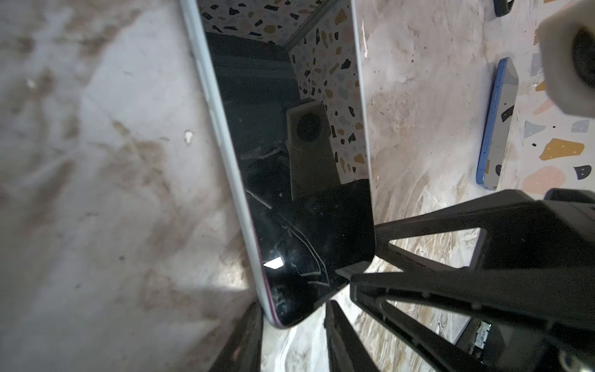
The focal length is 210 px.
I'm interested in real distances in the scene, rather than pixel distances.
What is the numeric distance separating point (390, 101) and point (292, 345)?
0.497 feet

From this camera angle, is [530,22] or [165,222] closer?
[165,222]

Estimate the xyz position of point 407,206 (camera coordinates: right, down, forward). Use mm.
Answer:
(91, 9, 168)

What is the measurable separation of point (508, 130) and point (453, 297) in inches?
13.19

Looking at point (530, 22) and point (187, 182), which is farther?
point (530, 22)

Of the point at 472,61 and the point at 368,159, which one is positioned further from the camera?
the point at 472,61

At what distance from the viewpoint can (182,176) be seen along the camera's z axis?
0.242 feet

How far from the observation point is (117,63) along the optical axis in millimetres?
61

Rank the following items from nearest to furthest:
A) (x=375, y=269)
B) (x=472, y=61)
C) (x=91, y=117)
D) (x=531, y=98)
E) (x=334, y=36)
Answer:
(x=91, y=117) → (x=334, y=36) → (x=375, y=269) → (x=472, y=61) → (x=531, y=98)

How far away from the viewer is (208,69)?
0.072 metres

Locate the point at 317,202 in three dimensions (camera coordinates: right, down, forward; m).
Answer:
(0.011, 0.004, 0.100)

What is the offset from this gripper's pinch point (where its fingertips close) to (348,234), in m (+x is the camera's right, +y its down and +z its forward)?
(0.030, -0.031, 0.017)

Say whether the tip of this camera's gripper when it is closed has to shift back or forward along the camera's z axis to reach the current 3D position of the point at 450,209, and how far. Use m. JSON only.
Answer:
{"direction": "forward", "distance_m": 0.022}

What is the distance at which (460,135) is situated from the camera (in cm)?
21.7

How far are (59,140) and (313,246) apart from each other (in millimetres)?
92

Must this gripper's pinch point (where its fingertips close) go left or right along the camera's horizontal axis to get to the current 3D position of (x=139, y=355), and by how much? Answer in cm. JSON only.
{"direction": "left", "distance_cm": 5.2}

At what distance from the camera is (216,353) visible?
88mm

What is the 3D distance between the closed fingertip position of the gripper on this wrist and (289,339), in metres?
0.025

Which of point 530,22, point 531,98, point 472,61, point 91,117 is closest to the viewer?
point 91,117

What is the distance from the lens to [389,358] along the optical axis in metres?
0.177

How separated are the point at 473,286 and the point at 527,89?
1.668ft

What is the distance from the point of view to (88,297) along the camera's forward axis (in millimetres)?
63

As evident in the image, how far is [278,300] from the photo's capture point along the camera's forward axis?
0.091 metres

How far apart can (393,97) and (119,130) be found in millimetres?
151

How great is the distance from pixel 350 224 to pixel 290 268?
0.131 ft

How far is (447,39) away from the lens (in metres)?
0.177

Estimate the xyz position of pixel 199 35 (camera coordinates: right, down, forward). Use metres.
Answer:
(-0.031, -0.050, 0.070)
